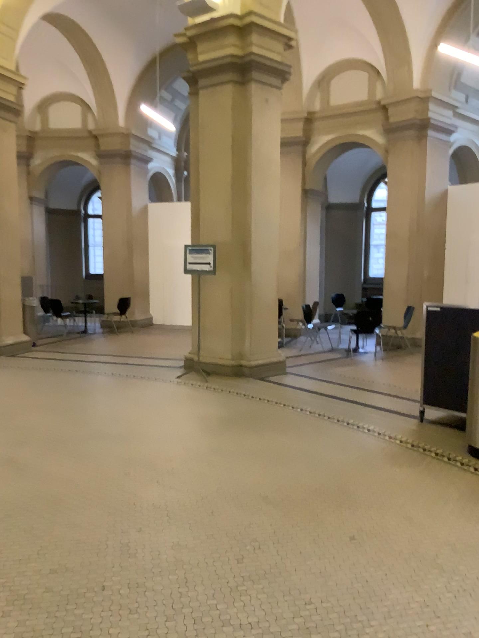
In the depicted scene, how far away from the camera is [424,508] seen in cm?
337

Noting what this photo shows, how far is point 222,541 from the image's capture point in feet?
9.73

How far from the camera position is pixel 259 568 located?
2.71 metres

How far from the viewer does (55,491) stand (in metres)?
3.58

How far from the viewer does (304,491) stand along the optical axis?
142 inches

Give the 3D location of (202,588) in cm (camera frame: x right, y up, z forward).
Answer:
(-18, -129, 255)

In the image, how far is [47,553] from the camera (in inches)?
111

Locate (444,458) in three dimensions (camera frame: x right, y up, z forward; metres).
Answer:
(1.60, -1.11, 4.22)

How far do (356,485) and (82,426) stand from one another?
257 centimetres

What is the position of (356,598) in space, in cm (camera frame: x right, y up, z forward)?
(54, -131, 249)

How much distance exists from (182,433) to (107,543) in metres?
1.89

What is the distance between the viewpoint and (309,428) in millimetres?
4961

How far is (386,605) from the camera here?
2439 millimetres

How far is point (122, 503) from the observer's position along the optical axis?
3408 mm
